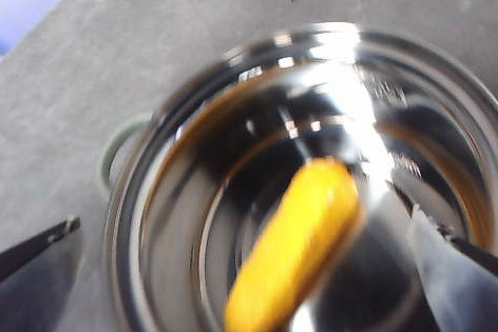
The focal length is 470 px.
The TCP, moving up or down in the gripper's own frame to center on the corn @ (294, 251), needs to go 101 millimetres down.
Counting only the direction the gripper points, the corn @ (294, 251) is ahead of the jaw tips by 137 millimetres.
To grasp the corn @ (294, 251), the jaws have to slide right.
